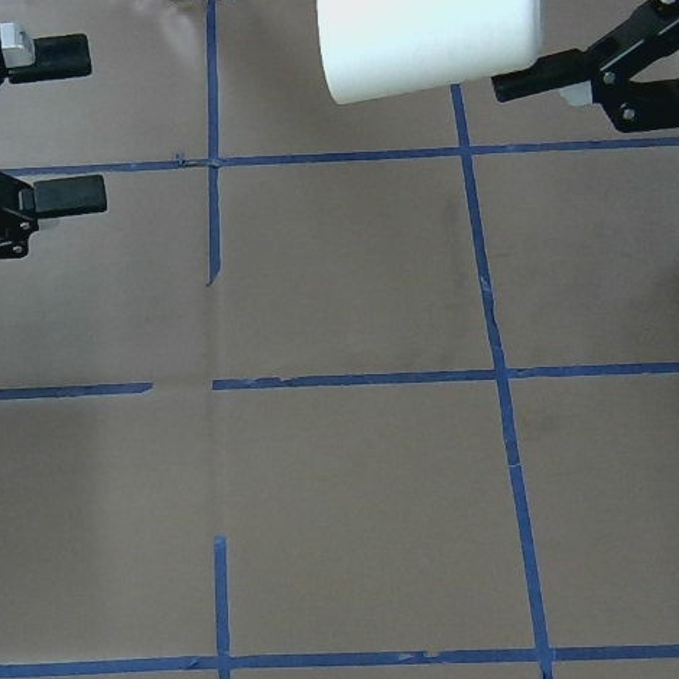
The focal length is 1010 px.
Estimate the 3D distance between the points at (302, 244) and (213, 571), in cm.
32.1
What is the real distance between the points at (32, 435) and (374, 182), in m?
0.400
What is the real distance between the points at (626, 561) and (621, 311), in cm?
23.0
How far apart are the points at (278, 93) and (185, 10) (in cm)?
14.1
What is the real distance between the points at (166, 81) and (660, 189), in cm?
49.0
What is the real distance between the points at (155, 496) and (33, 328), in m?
0.198
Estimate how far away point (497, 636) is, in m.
0.780
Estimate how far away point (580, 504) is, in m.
0.826
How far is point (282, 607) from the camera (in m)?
0.798
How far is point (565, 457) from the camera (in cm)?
83.9
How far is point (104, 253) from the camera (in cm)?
94.7
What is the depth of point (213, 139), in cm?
99.4
